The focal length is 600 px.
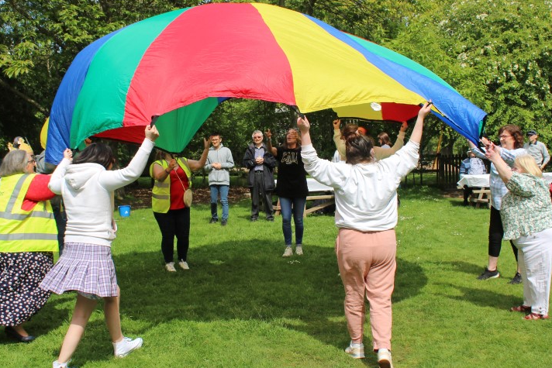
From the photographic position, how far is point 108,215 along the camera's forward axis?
4751 mm

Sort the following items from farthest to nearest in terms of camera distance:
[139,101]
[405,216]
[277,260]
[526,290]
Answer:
[405,216] → [277,260] → [526,290] → [139,101]

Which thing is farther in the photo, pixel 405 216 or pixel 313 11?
pixel 313 11

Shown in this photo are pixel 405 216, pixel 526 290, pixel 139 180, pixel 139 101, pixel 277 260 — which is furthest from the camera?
pixel 139 180

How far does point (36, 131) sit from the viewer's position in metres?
18.9

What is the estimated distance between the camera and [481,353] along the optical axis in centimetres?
514

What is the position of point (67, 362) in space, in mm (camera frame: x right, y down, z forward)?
(-1649, 1418, 4692)

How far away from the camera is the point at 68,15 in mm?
13271

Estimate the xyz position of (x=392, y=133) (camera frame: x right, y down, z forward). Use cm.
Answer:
(388, -168, 1998)

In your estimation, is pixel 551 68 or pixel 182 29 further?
pixel 551 68

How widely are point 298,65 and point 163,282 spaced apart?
3620mm

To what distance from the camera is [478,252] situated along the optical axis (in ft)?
30.9

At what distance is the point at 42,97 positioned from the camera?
660 inches

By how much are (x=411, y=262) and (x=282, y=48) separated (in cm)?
437

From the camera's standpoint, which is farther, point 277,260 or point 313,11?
point 313,11

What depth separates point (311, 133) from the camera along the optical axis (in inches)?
765

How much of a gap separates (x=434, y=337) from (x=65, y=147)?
3880 millimetres

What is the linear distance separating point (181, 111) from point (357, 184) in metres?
3.77

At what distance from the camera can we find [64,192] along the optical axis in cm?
474

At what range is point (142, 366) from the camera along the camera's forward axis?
4945mm

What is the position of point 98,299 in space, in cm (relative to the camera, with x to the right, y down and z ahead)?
(-143, 93, 476)

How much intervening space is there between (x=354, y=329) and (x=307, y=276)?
9.23 feet

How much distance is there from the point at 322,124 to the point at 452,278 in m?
12.2
